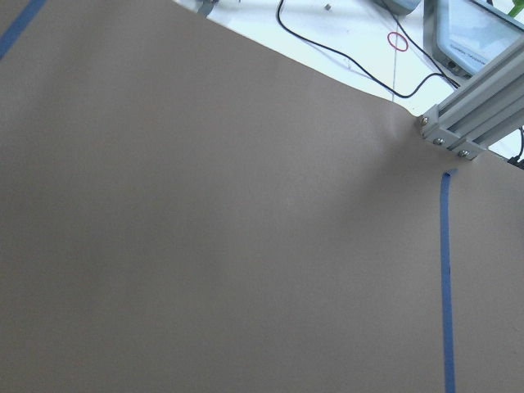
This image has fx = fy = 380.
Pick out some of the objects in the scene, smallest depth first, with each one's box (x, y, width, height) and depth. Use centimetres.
blue tape strip: [0, 0, 47, 59], 28.7 cm
blue tape strip: [440, 169, 16, 224], 31.9 cm

